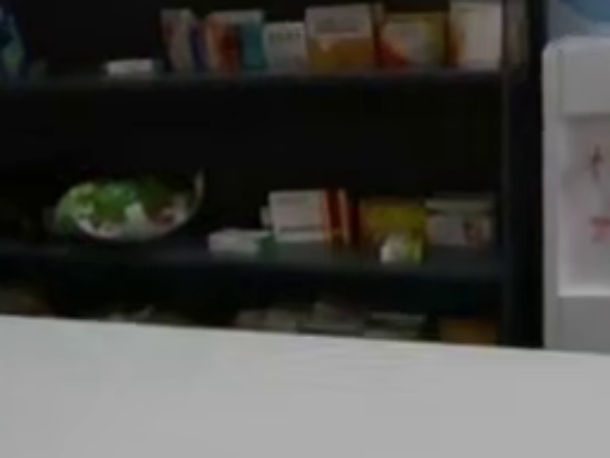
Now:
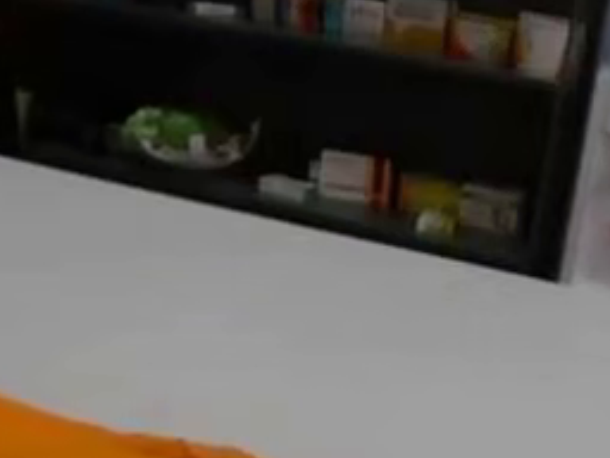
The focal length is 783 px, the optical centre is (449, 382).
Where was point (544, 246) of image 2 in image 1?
[520, 257]
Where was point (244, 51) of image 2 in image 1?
[168, 104]
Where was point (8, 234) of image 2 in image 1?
out of view
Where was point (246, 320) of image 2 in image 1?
out of view
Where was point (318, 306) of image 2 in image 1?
out of view
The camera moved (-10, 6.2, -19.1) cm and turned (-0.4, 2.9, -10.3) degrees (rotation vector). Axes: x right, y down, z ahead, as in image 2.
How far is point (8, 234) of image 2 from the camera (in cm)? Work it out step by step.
In image 1: out of view, so can't triangulate
Depth ~ 64.9 cm
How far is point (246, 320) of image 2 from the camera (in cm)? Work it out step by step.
In image 1: out of view, so can't triangulate
Depth ~ 56.2 cm
